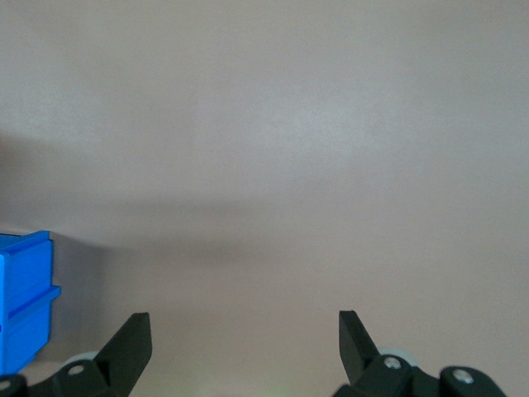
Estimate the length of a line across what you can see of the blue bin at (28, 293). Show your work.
True size ≈ 24.1 cm
Edges: (30, 234), (30, 361)
Size in the image = 361 − 234 = 127 px
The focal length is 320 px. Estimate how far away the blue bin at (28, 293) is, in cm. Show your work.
Depth = focal length × true size / size in the image = 320 × 24.1 / 127 = 60.7 cm
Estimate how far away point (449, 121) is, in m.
0.620
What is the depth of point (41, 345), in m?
0.639
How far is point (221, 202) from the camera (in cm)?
64.1
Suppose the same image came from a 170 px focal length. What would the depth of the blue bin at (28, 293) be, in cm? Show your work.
Depth = focal length × true size / size in the image = 170 × 24.1 / 127 = 32.3 cm
